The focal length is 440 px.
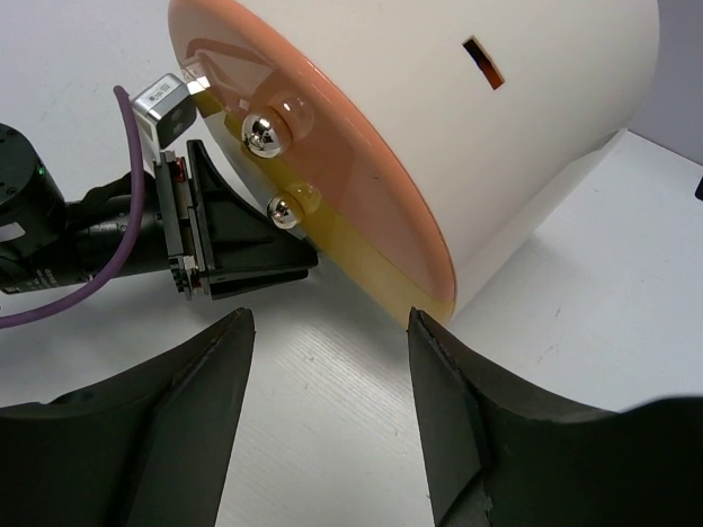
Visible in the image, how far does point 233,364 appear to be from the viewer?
124mm

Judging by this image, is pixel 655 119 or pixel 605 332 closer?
pixel 605 332

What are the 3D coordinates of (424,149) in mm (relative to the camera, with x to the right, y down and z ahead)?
(27, -42, 163)

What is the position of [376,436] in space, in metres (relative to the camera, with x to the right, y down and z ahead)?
(0.020, 0.138, 0.349)

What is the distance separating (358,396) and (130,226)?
8.44 inches

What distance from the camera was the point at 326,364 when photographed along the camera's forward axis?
1.214 ft

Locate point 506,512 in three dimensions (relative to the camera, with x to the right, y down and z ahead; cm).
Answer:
(2.4, 3.8, 6.6)

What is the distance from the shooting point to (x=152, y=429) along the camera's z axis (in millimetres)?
74

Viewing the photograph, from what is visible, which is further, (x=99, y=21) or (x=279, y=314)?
(x=99, y=21)

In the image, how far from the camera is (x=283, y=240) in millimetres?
317

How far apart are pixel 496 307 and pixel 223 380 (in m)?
0.313

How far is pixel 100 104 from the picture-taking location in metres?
0.476

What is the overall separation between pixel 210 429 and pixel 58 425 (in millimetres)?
58

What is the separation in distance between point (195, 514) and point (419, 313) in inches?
3.21

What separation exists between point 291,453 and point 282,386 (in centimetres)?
5.2

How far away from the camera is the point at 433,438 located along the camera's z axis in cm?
10.8

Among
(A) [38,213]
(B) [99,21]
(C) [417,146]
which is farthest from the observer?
(B) [99,21]

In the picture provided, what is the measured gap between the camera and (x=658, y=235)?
40.3 centimetres

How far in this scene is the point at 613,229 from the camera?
16.01 inches

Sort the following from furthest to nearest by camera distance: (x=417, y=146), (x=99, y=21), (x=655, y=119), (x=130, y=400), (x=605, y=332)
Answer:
(x=99, y=21)
(x=655, y=119)
(x=605, y=332)
(x=417, y=146)
(x=130, y=400)

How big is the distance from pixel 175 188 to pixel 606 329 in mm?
360

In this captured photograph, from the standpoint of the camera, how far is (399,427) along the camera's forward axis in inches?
13.80
